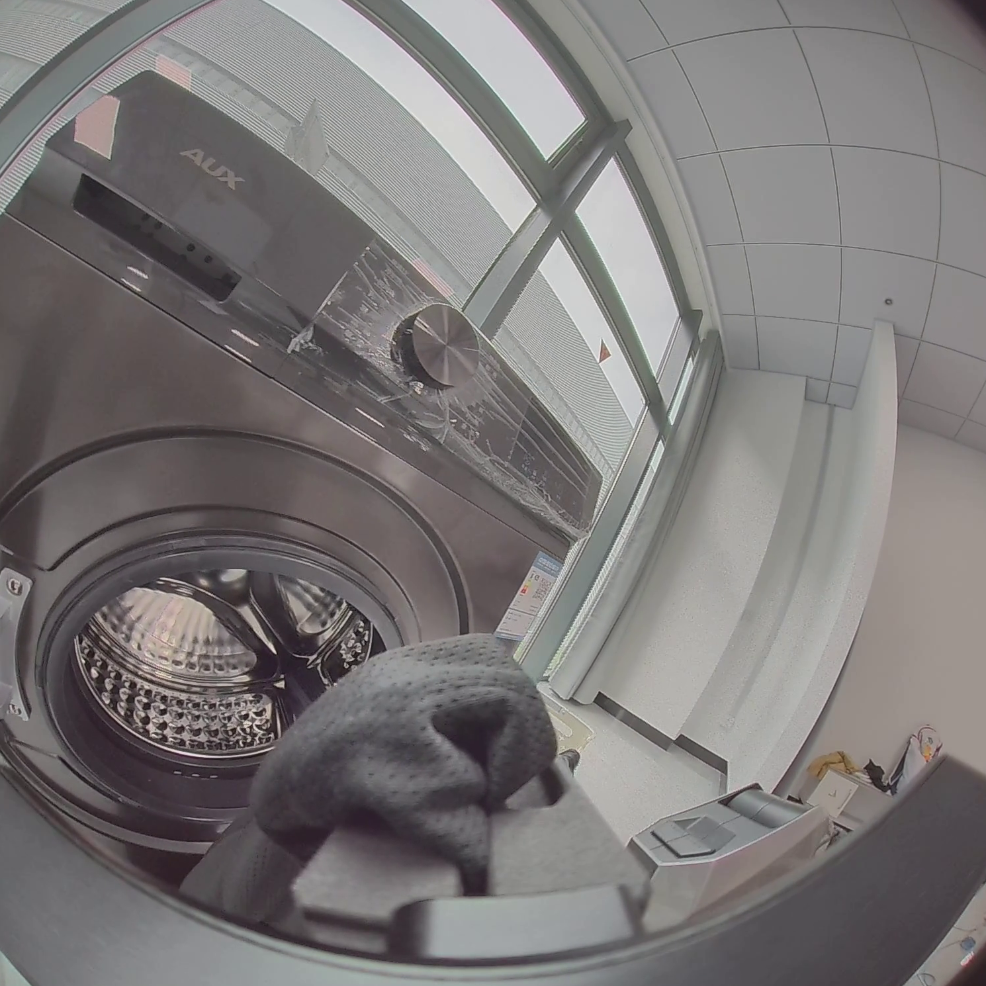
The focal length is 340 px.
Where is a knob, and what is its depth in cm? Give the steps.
Pixel: (435, 339)
Endpoints: (417, 312), (462, 384)
Size in pixels = sqrt((462 - 417)**2 + (384 - 312)**2) = 85 px
Real size ~ 5.8 cm
Distance from the camera = focal length * real size / size in pixels = 340 * 5.8 / 85 = 23.2 cm
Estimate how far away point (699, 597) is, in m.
1.934
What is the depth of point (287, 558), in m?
0.212
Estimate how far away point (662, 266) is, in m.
1.733
